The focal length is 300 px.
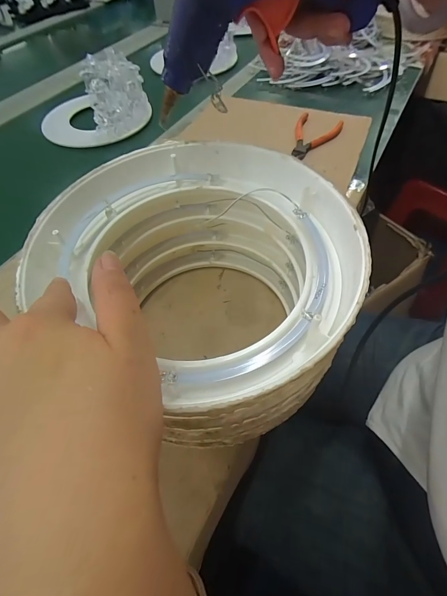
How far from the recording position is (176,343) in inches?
11.72

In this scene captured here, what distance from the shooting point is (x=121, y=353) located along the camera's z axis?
115 millimetres

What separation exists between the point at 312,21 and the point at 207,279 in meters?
0.226

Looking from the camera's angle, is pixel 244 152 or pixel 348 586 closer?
pixel 244 152

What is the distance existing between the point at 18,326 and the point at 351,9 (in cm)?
24.7

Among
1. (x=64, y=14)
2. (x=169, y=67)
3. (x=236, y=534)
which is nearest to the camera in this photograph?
(x=169, y=67)

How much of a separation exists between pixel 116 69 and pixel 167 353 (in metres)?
0.447

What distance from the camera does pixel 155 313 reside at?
1.041ft

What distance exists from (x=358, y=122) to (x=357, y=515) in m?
0.541

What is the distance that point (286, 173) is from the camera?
0.810 ft

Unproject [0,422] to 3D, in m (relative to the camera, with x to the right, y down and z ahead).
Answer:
(-0.073, 0.041, 0.100)

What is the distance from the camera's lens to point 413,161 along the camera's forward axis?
0.785 meters

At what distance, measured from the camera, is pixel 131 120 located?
516 millimetres

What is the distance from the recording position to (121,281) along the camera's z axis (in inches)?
5.63

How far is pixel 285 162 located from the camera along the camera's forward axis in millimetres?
242

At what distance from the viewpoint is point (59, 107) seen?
0.579 metres

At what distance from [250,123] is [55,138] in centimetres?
39.1

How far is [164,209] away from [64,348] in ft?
0.653

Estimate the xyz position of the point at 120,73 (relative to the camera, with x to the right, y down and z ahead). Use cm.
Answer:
(-15.8, -34.3, 46.5)

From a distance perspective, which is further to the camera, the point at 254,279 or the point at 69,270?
the point at 254,279

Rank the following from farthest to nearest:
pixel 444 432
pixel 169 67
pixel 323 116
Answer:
1. pixel 323 116
2. pixel 169 67
3. pixel 444 432

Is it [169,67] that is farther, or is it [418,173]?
[418,173]

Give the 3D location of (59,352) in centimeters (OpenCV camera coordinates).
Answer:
(-5.9, 2.0, 11.0)
